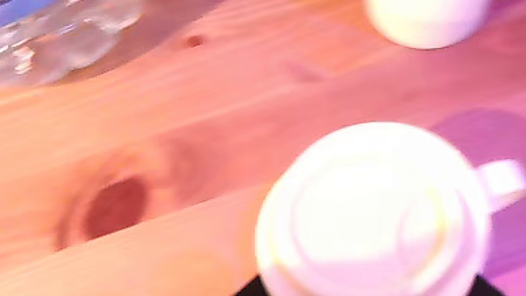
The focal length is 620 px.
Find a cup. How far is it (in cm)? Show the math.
Pixel: (371, 229)
Opposite edges: (280, 178), (469, 287)
Size in the image = √((469 − 280)² + (287 − 178)²) = 218 px
Physical size ≈ 3.3 cm
Distance from the camera = focal length × physical size ÷ size in the image = 620 × 3.3 ÷ 218 = 9.4 cm
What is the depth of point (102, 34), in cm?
34.7
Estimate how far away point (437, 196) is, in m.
0.09
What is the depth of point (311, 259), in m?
0.09
